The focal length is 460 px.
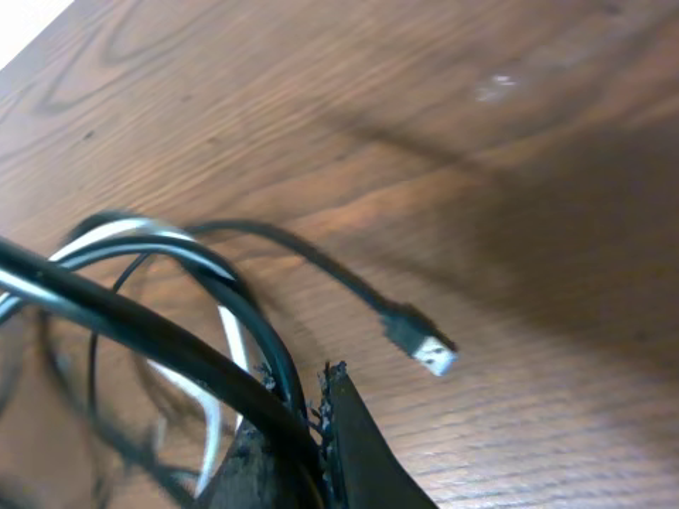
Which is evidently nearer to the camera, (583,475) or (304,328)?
(583,475)

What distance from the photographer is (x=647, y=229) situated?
0.596 ft

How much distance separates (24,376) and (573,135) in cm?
39.2

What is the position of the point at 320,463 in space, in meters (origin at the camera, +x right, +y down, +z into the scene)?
(-0.003, 0.030, 0.066)

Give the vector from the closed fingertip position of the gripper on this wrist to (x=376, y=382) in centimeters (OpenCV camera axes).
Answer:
(2.7, 2.4, 11.8)

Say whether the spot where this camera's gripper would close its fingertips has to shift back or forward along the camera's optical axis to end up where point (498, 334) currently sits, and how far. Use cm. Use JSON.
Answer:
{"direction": "forward", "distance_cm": 10.1}

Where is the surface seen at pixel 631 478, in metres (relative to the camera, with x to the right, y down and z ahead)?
(0.099, 0.077, 0.168)

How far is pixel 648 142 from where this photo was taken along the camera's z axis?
188mm

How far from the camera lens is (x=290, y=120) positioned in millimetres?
267

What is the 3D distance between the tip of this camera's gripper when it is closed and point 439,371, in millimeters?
121

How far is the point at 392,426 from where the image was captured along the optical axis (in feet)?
0.674

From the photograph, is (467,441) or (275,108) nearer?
(467,441)

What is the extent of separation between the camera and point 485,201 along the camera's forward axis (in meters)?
0.209

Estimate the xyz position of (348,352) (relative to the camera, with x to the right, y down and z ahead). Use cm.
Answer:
(0.4, 4.7, 22.1)

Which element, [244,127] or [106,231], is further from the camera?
[106,231]

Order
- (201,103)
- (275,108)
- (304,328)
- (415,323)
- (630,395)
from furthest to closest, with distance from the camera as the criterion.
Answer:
(201,103) → (275,108) → (304,328) → (415,323) → (630,395)

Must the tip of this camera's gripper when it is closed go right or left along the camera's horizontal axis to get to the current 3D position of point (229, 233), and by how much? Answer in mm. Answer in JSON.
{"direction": "left", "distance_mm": 55}

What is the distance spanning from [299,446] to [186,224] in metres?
0.242

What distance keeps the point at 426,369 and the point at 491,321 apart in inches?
1.35

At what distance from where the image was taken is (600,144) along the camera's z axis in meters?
0.195

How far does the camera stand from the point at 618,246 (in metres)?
0.184

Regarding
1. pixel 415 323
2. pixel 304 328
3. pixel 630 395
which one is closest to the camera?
pixel 630 395

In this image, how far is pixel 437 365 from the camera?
203mm

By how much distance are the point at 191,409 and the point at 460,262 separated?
0.167 meters

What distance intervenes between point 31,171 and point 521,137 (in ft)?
1.323

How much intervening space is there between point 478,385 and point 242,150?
0.186 meters

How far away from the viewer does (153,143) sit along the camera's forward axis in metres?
0.319
